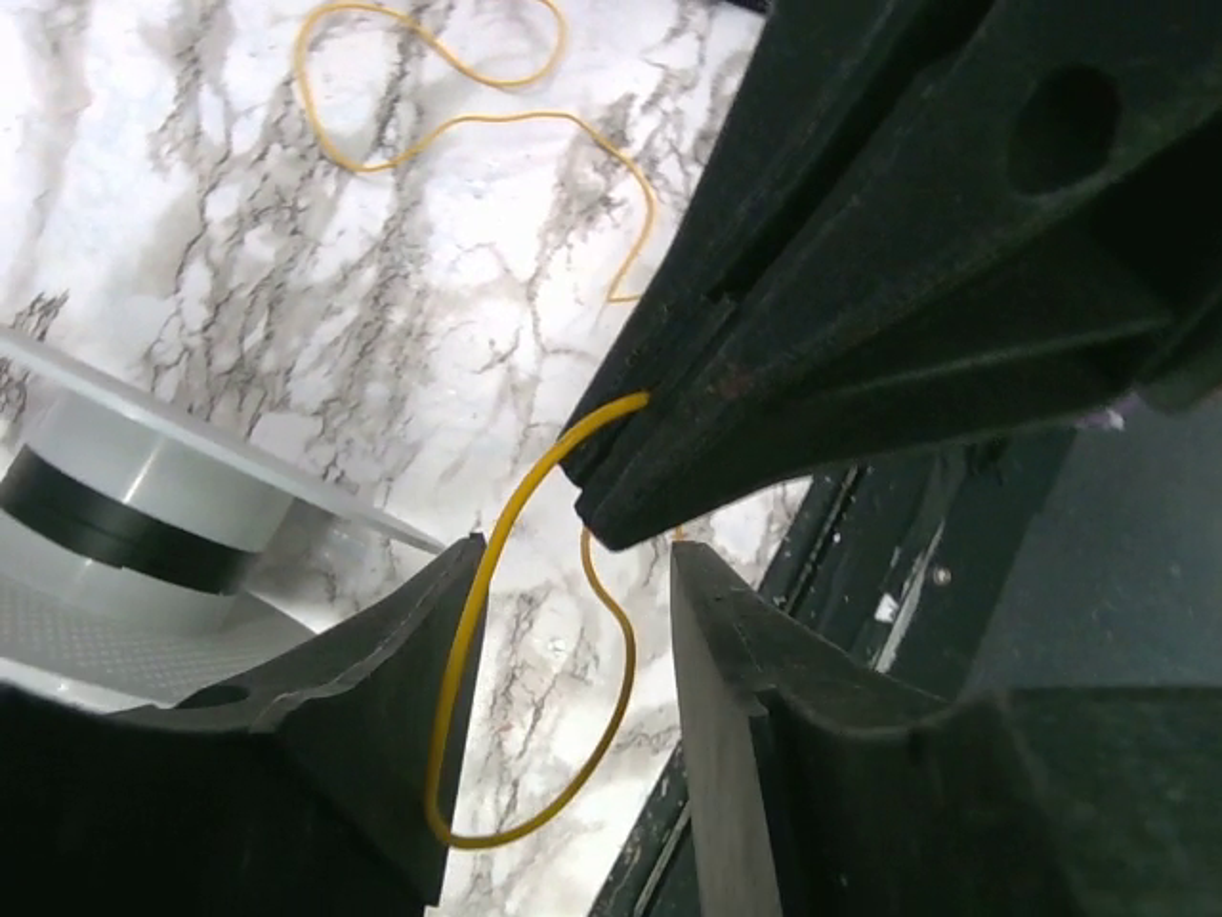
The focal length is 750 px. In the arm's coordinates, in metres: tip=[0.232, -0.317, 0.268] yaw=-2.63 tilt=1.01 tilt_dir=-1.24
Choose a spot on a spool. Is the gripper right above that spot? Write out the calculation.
Spool: at (142, 514)
Spot straight below the gripper: (471, 552)
Gap right in the image: about -0.113 m
Gap up in the image: about 0.013 m
Image right, in the arm's axes = (cos(yaw), sin(yaw)) = (cos(-2.63), sin(-2.63)) = (-0.872, -0.490)
Image up, in the arm's axes = (-sin(yaw), cos(yaw)) = (0.490, -0.872)
Move = gap right * image right + gap up * image up = -0.113 * (-0.872, -0.490) + 0.013 * (0.490, -0.872) = (0.105, 0.044) m
Target = tip + move = (0.232, -0.317) + (0.105, 0.044) = (0.337, -0.273) m
Distance to move = sqrt(0.105^2 + 0.044^2) = 0.114 m
Lined up (within 0.02 m)? 0.114 >= 0.02, so no
